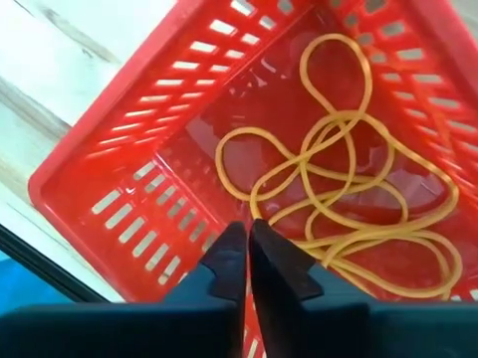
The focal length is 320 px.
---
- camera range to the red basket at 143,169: 5.3 inches
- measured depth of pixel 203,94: 4.7 inches
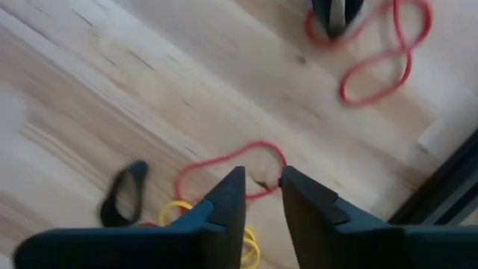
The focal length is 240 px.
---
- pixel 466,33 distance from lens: 5.8 inches
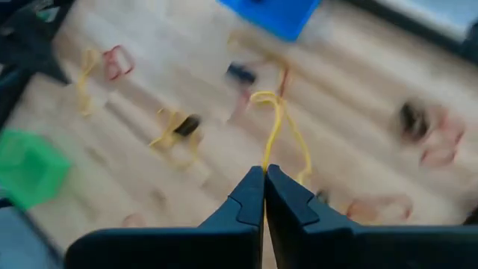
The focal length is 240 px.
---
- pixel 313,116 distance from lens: 15.7 inches
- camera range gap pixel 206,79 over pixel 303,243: 15.6 inches
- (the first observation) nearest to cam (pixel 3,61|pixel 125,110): pixel 125,110
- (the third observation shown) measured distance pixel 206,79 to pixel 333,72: 8.8 inches
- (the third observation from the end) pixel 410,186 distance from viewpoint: 4.9 inches
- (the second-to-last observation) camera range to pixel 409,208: 6.7 inches
